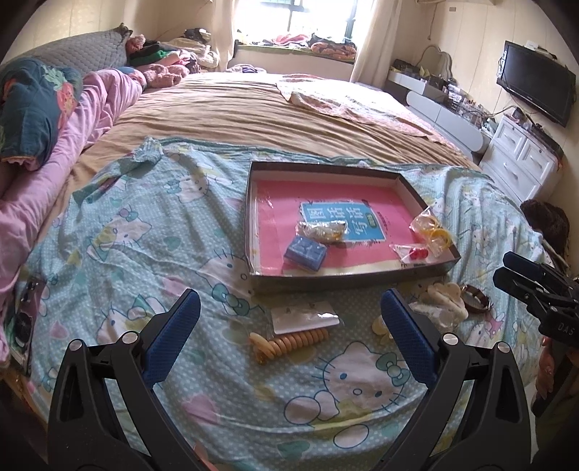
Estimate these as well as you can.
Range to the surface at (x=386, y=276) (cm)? 23.9
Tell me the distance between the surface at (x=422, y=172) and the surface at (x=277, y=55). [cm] 251.1
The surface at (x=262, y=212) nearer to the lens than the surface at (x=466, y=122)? yes
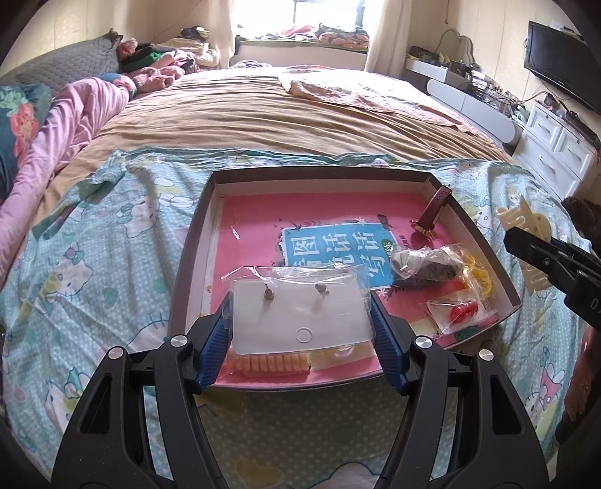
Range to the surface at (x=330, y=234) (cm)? 23.6
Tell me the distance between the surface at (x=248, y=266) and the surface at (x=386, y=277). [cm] 12.7
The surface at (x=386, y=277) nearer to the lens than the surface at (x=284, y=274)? no
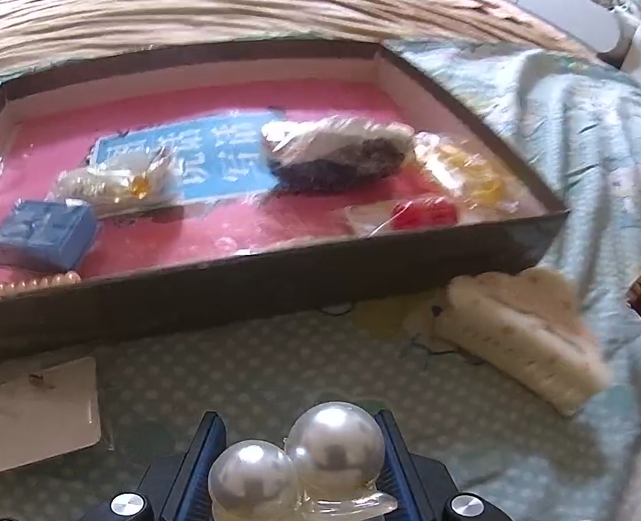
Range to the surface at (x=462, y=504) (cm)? 7.0
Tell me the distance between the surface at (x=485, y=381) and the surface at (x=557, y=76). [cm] 47.7
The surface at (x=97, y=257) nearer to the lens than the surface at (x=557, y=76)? yes
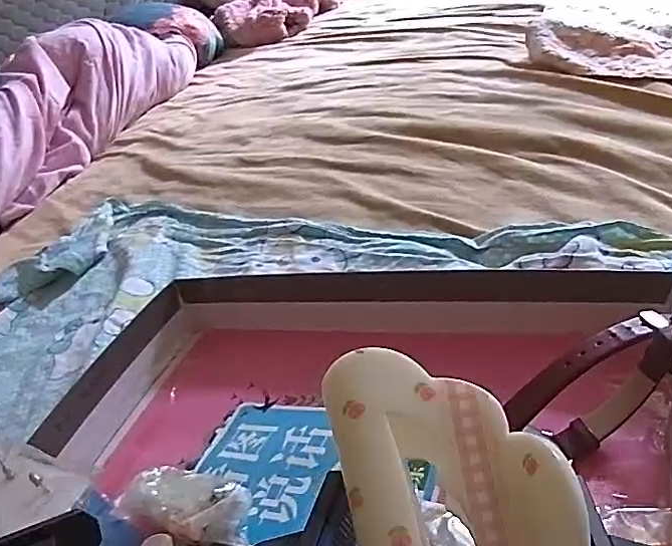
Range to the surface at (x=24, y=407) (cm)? 39.5
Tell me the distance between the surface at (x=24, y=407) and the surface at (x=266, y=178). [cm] 32.4
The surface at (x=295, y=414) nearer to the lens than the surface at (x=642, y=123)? yes
